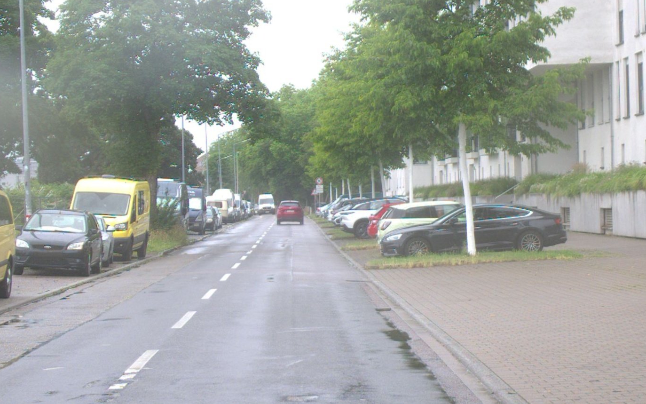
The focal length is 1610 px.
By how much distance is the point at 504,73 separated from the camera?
37.3 meters

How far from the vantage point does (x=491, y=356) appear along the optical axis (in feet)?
48.1

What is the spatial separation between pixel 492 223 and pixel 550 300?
60.7 feet

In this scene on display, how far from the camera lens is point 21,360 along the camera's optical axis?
15018mm

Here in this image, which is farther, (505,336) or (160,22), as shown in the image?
(160,22)

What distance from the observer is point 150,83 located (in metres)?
61.8

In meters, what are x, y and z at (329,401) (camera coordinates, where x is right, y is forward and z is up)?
(0.05, 11.77, -1.45)

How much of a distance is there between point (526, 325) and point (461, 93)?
19.6 metres

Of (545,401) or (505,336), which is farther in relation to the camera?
(505,336)

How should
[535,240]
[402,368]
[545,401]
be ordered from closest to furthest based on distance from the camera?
[545,401], [402,368], [535,240]

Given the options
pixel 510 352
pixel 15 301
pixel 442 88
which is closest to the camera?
pixel 510 352

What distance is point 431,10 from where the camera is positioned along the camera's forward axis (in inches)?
1455

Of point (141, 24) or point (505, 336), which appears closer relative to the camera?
point (505, 336)

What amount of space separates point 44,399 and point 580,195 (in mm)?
48365

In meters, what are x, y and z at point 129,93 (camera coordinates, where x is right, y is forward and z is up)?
(-7.50, 62.36, 4.15)

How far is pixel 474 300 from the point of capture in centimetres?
2257

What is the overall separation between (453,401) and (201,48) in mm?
50378

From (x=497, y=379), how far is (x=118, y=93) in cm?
4924

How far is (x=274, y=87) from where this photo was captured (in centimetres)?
6445

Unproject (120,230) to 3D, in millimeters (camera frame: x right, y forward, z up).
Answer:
(-5312, 42285, -746)

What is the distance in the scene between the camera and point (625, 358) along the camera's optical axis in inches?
548

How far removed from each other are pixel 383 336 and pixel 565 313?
2620mm

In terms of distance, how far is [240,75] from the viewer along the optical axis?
2672 inches
